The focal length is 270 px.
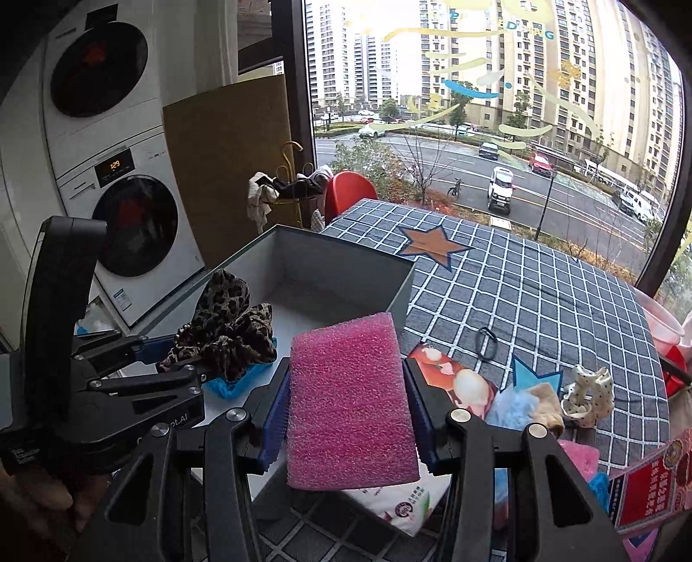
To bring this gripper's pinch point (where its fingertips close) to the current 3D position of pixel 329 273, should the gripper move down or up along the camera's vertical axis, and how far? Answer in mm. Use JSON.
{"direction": "up", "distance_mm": 66}

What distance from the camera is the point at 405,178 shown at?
1.038 m

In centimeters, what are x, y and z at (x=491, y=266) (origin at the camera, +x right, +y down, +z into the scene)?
(25.5, -5.3, 42.5)

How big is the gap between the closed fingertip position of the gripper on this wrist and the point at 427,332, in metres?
0.223

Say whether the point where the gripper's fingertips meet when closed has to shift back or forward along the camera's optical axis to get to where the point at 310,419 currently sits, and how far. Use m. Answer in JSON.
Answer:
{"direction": "back", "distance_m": 0.042}

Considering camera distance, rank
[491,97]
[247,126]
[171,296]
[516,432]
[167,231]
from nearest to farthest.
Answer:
[516,432], [491,97], [247,126], [167,231], [171,296]

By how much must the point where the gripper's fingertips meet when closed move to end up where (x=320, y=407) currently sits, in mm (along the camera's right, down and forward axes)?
(-11, 4, -39)

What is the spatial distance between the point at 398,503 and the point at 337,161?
1296 millimetres

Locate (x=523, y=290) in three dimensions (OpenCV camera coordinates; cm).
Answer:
(29.2, -1.0, 37.4)

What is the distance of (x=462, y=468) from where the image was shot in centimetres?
5.2

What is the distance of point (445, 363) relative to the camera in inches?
8.58

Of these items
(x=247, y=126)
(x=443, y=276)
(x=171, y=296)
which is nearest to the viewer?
(x=443, y=276)

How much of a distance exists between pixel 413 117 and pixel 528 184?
1.652 feet

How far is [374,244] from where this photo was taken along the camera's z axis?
0.485 meters

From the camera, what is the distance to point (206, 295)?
17.8cm

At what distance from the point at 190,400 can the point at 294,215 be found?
4.136 feet

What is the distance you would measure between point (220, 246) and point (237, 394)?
4.100ft

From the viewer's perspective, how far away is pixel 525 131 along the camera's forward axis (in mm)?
641

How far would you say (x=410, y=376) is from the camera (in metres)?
0.094

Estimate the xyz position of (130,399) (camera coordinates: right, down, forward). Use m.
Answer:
(-0.104, 0.049, 0.089)

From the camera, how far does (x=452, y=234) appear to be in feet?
1.646

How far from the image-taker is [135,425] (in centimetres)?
7.6

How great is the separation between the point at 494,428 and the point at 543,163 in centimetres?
102.7

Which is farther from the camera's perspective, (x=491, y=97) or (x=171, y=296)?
(x=171, y=296)

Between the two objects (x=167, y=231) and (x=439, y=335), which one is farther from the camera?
(x=167, y=231)

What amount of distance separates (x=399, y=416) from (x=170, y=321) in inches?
10.82

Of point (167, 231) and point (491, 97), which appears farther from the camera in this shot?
point (167, 231)
